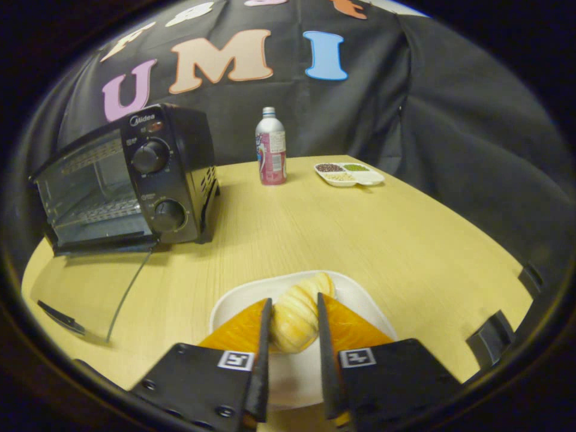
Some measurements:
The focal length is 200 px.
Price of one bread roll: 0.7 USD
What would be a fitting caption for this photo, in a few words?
Gripper reaching for bread on a table
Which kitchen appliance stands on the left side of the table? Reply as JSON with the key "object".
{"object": "toaster oven"}
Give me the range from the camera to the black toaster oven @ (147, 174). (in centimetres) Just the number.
16.6
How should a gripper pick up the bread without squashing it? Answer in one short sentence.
Close the jaws gently around its sides and lift slowly.
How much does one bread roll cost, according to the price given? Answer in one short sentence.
One bread roll costs 0.7 USD.
